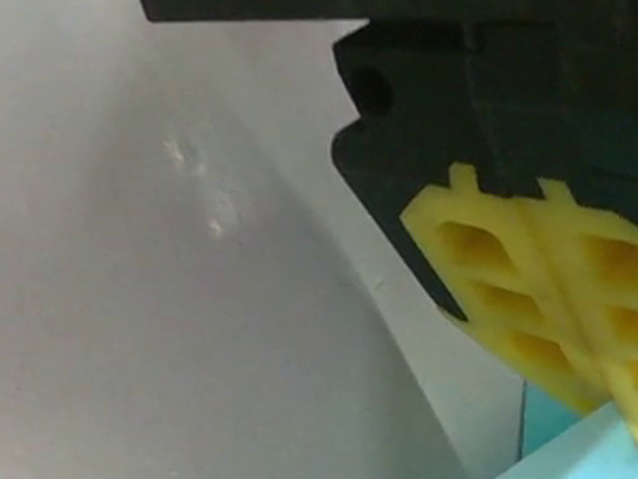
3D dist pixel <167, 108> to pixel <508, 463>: 0.094 m
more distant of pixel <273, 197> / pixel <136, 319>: Pixel <273, 197>
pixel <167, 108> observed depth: 0.163 m
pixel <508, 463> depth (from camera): 0.156 m
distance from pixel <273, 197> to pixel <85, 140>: 0.037 m
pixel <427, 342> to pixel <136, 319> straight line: 0.057 m
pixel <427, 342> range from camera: 0.162 m
